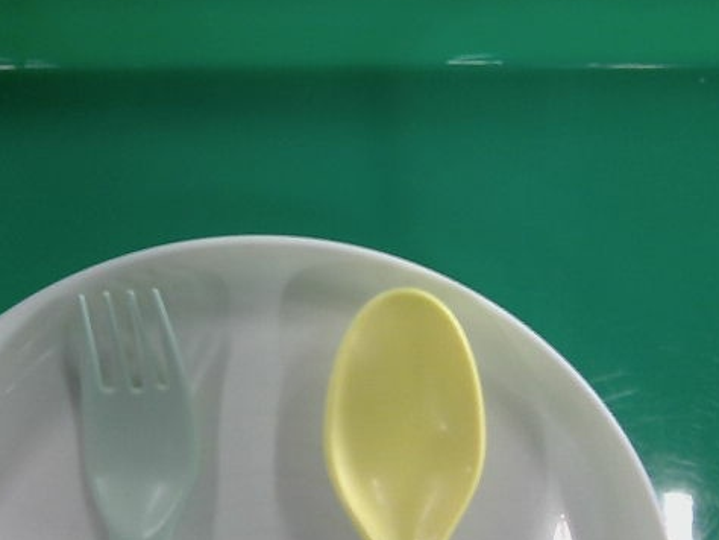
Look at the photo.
At what distance from the camera does the spot at <109, 413> appear?
a) 4 inches
b) 6 inches

b)

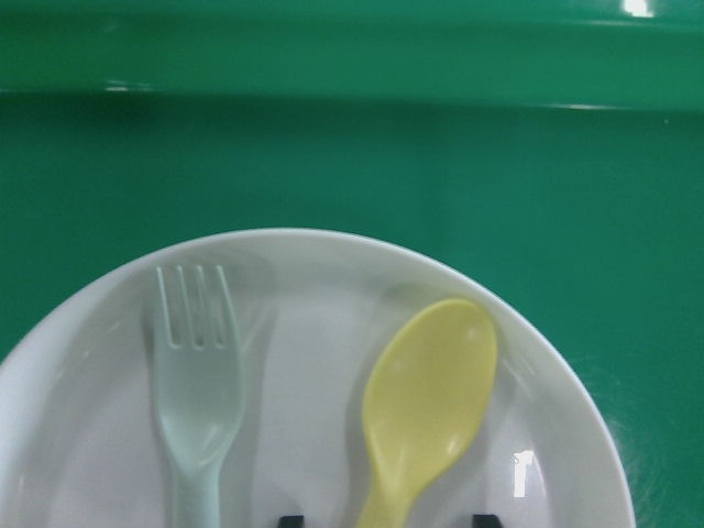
At what distance from the camera does the spot at <185, 348> appear?
a) 34 inches
b) 10 inches
c) 6 inches
d) 19 inches

c)

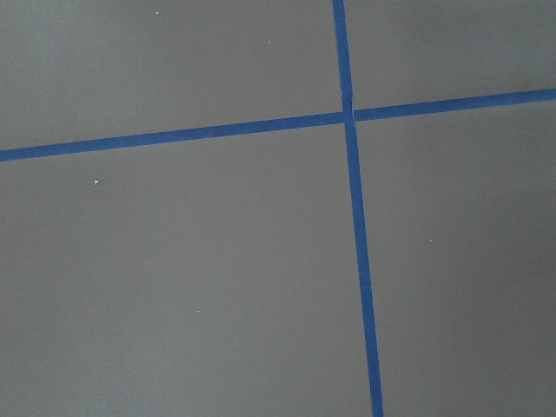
At what distance from the camera does the spot at <401, 164> appear?
a) 24 inches
b) 14 inches
c) 8 inches
d) 5 inches

b)

